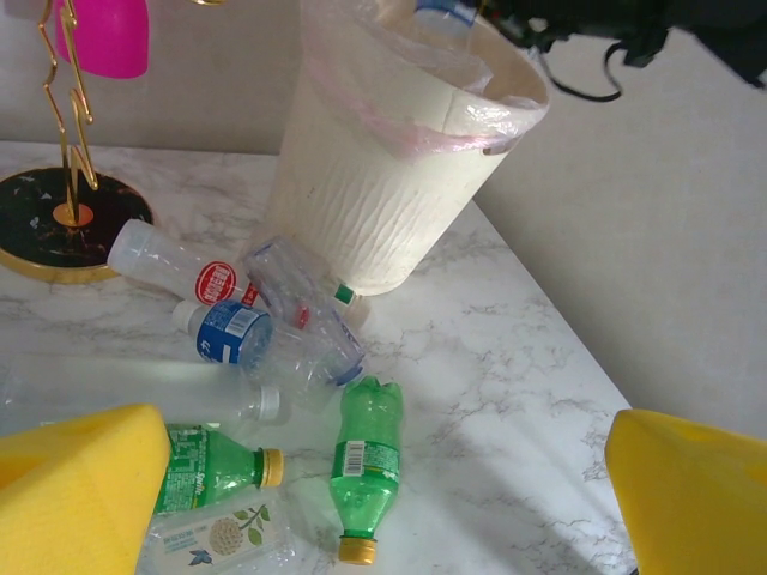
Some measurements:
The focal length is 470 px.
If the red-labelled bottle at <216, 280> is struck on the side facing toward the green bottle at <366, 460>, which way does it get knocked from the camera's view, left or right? left
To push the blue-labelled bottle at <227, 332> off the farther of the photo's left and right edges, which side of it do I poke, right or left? left
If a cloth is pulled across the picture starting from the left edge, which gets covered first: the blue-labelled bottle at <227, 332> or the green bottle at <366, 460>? the blue-labelled bottle
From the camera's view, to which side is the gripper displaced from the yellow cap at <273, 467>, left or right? right
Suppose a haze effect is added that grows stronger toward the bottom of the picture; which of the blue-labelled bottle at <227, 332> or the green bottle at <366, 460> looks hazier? the green bottle
